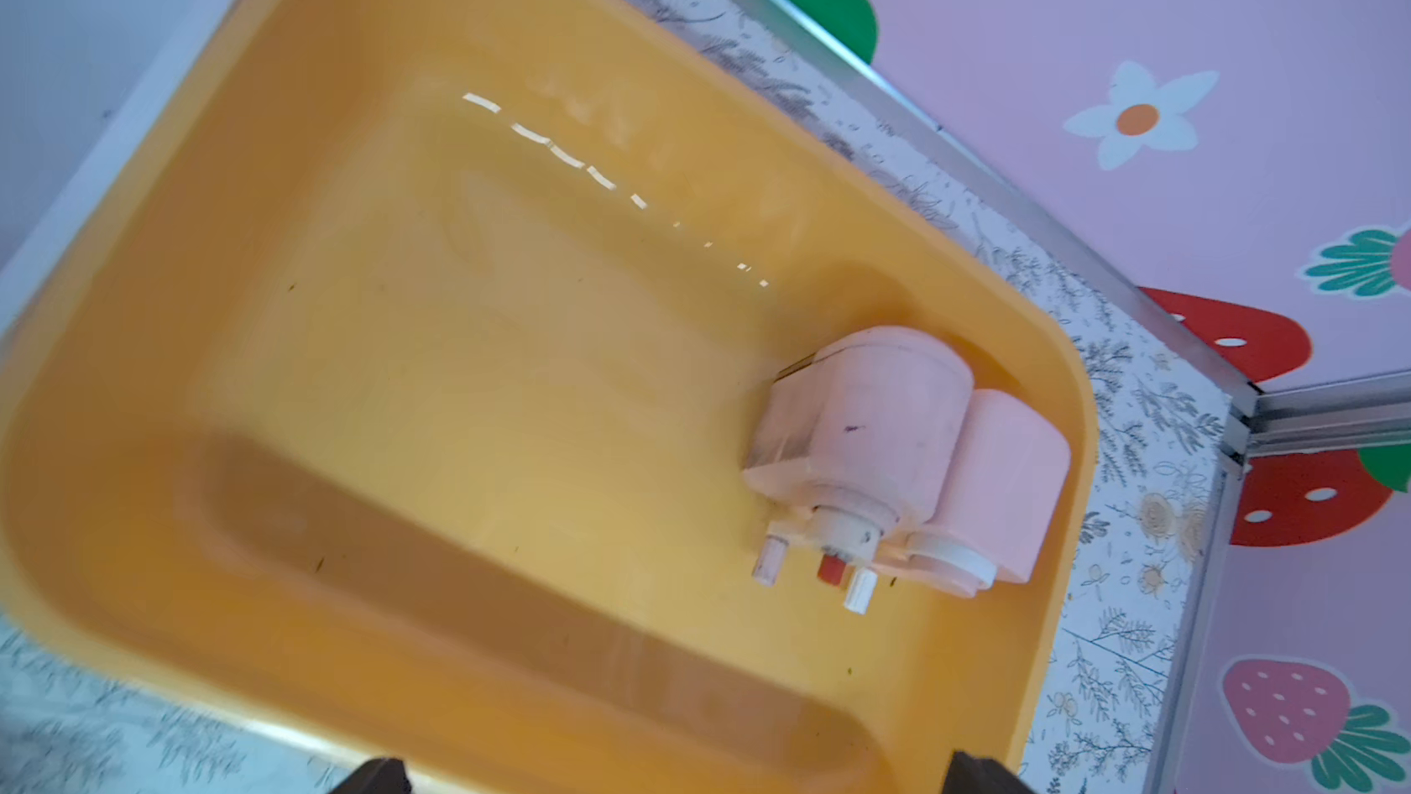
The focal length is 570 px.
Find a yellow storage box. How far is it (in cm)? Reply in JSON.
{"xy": [96, 470], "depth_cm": 17.3}
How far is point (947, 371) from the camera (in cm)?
21.0
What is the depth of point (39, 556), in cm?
15.0
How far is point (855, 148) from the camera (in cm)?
31.9
